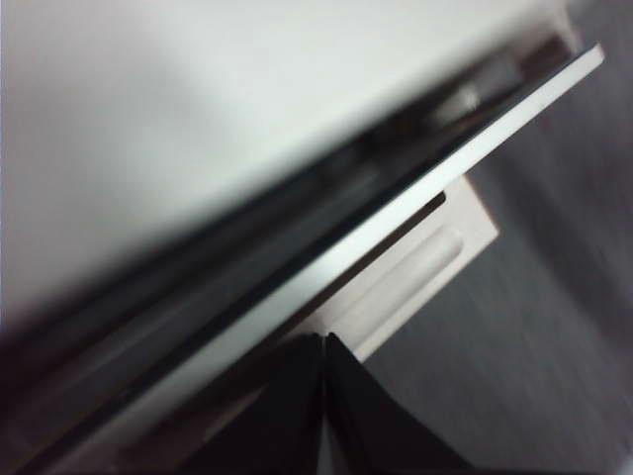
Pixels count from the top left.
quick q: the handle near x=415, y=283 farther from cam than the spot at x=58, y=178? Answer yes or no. Yes
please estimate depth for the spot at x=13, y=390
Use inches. The camera is 4.2 inches from the spot at x=13, y=390.
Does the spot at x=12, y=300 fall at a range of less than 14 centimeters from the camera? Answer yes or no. Yes
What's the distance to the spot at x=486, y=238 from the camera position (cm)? Its depth is about 15.4 centimeters.
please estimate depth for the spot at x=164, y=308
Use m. 0.117 meters, roughly.
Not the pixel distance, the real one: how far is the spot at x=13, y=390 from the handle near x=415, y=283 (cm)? My estimate is 11.0 centimeters.
